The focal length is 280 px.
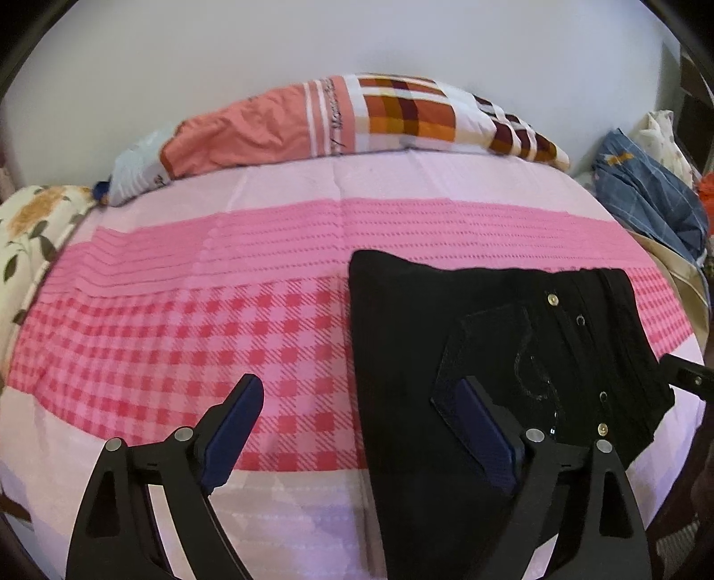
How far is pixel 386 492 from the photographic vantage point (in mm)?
116

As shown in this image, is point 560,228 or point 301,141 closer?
point 560,228

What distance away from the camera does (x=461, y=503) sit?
0.106 metres

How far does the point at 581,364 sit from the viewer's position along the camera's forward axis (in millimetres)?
143

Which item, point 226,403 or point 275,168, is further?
point 275,168

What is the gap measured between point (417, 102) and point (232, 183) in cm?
33.6

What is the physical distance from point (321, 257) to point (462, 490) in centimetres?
22.3

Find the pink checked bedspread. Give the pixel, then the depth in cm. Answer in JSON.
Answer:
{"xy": [179, 339], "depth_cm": 19.8}

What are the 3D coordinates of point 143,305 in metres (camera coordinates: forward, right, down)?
(0.217, -0.220, 0.004)

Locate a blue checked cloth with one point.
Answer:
(647, 196)

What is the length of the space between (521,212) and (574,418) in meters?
0.309

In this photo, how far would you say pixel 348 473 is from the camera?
0.144 metres

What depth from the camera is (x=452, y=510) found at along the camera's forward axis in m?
0.104

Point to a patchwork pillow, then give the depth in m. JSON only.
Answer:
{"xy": [348, 121], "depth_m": 0.367}

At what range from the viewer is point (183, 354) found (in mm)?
190

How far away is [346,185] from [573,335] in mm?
318

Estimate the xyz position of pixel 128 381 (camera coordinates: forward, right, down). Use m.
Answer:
(0.168, -0.199, 0.069)

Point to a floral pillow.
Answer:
(31, 228)

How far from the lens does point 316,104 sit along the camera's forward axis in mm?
362

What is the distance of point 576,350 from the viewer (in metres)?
0.149
